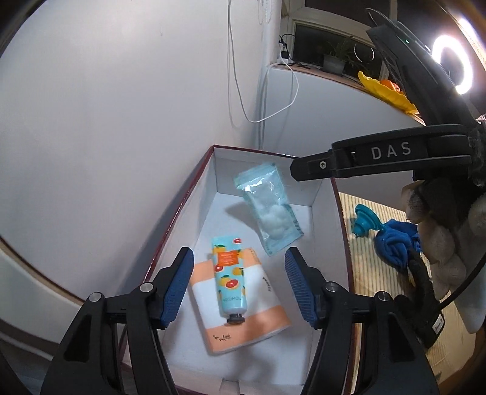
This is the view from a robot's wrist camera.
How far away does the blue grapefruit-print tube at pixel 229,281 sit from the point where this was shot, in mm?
175 millimeters.
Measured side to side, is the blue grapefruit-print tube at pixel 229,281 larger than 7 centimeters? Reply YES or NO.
NO.
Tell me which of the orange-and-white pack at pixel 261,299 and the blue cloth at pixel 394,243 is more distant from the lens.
The blue cloth.
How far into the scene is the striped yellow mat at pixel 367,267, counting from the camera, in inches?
9.5 inches.
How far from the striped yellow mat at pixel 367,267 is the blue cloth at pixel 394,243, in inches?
2.7 inches.
